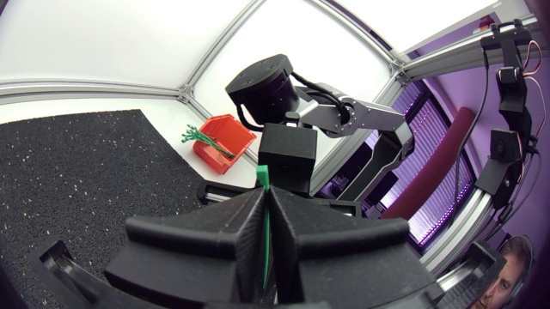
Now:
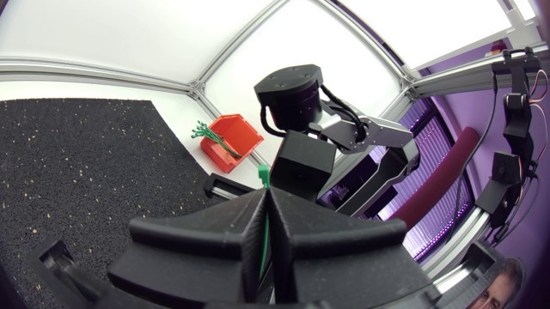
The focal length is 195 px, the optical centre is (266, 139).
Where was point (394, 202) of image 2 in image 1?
[396, 187]
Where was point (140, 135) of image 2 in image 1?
[131, 144]
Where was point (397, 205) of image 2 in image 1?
[399, 190]
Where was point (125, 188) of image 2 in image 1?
[119, 198]
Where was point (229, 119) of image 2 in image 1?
[220, 120]
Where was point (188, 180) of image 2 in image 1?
[182, 185]
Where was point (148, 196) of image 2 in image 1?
[143, 205]
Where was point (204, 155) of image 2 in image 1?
[198, 158]
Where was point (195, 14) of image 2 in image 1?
[176, 18]
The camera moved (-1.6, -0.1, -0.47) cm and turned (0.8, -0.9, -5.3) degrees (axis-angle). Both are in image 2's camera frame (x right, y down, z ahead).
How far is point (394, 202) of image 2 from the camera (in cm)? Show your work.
Match in image 1: (396, 187)
Lens distortion: too large to triangulate
Depth by eye ≈ 230.1 cm
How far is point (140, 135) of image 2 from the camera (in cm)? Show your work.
Match in image 1: (131, 144)
Lens distortion: too large to triangulate
Depth by eye ≈ 39.0 cm
